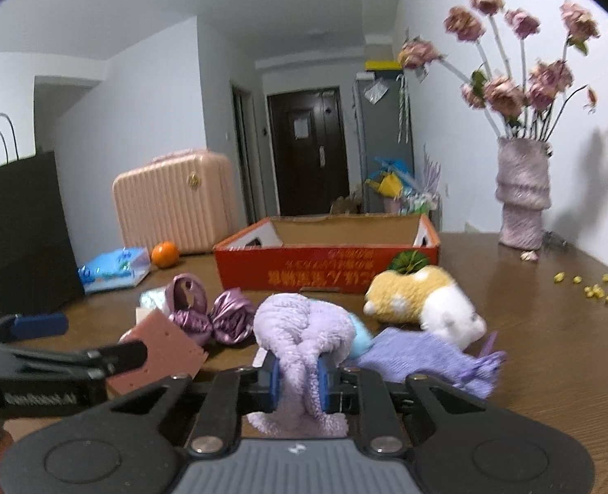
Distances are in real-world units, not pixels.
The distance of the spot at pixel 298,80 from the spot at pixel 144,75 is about 2.60 m.
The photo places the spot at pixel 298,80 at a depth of 4.47 m.
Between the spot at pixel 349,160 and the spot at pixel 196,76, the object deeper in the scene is the spot at pixel 349,160.
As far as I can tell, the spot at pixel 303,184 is 5.00 m from the camera.
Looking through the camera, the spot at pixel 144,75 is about 2.60 m away.
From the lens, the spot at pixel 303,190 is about 5.04 m away.
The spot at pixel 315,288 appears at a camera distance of 0.43 m.
